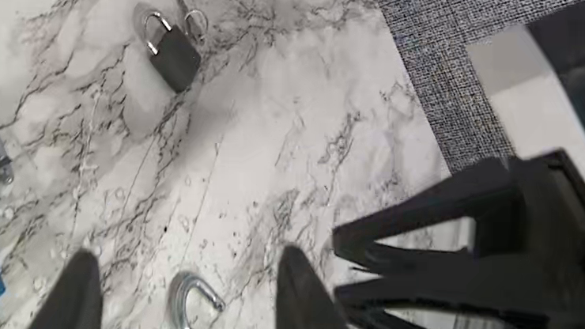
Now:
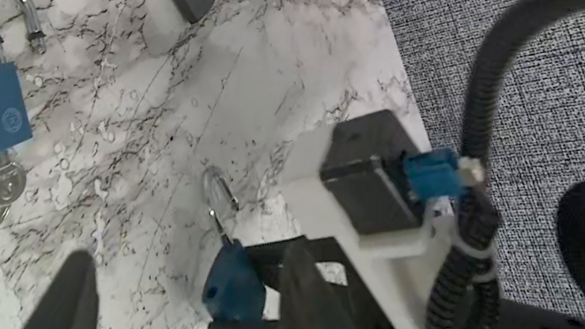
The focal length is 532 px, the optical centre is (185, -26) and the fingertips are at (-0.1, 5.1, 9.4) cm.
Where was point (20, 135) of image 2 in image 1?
out of view
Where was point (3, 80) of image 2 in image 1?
out of view
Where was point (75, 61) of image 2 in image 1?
[49, 175]
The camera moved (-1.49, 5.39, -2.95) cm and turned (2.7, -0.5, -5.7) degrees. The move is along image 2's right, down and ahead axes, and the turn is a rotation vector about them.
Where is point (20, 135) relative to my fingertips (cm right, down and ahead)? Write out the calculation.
Same point in image 1: out of view, so can't triangulate
Depth ≈ 23.6 cm
Right of the camera ≈ -7.4 cm
Down from the camera ≈ 6.7 cm
Offset = (right, down, depth) - fingertips = (-7.4, 6.7, 23.6) - (-0.1, 5.1, 9.4) = (-7.3, 1.6, 14.2) cm
Between the fingers? no
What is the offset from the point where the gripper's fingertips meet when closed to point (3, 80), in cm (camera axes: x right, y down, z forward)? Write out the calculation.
Same point in image 1: out of view, so can't triangulate
Depth ≈ 23.8 cm
Right of the camera ≈ -8.2 cm
Down from the camera ≈ 4.4 cm
Offset = (right, down, depth) - fingertips = (-8.2, 4.4, 23.8) - (-0.1, 5.1, 9.4) = (-8.1, -0.7, 14.4) cm
Between the fingers? no
